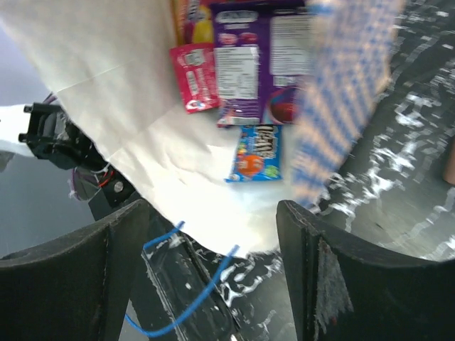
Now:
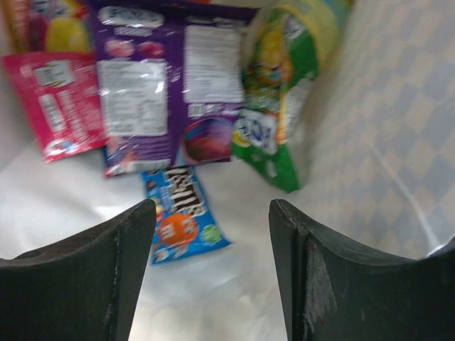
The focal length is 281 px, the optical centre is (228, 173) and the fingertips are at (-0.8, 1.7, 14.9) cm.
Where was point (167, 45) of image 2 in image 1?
[258, 33]
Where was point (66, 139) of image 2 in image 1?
[198, 100]
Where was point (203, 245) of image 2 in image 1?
[263, 177]
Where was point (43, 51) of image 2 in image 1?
[190, 43]
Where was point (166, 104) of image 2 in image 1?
[257, 76]
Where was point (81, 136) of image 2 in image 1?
[207, 98]
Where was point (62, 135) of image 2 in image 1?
[196, 97]
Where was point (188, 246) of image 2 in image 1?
[253, 175]
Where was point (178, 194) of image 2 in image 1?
[260, 143]
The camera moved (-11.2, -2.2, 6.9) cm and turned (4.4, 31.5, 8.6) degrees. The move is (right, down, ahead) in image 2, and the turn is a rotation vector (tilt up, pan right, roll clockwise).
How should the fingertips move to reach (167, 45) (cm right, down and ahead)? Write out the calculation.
Match in image 1: (258, 33)
Lens distortion: small
With the camera's turn undone = (258, 33) rotated by (-4.4, -31.5, -8.6) degrees = (74, 54)
Shift in x = 74 - 167 = -93 px
Pixels from centre = 74 - 228 = -154 px
Depth = (focal length × move right - pixels from centre × move ahead) / shift = (281 × (-11.2) - (-154) × 6.9) / (-93) = (-3147.2 - (-1062.6)) / (-93) = -2084.6 / (-93) = 22.4 cm
Right of the camera ≈ -4.9 cm
Down from the camera ≈ -10.4 cm
From the fingertips = (right, down, depth) - fingertips = (-4.9, -10.4, 22.4) - (-0.8, 1.7, 14.9) = (-4.1, -12.1, 7.5) cm
Between the fingers? no
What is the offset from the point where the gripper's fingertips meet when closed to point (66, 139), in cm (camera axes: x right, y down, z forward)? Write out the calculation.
Match in image 1: (198, 100)
Lens distortion: small
With the camera's turn undone = (198, 100) rotated by (-4.4, -31.5, -8.6) degrees = (2, 127)
Shift in x = 2 - 66 = -64 px
Pixels from centre = 2 - 228 = -226 px
Depth = (focal length × move right - pixels from centre × move ahead) / shift = (281 × (-11.2) - (-226) × 6.9) / (-64) = (-3147.2 - (-1559.4)) / (-64) = -1587.8 / (-64) = 24.8 cm
Right of the camera = (x - centre x) × depth / focal length = (66 - 228) × 24.8 / 281 = -14.3 cm
Down from the camera = (y - centre y) × depth / focal length = (139 - 173) × 24.8 / 281 = -3.0 cm
From the fingertips = (right, down, depth) - fingertips = (-14.3, -3.0, 24.8) - (-0.8, 1.7, 14.9) = (-13.5, -4.7, 9.9) cm
Between the fingers? no
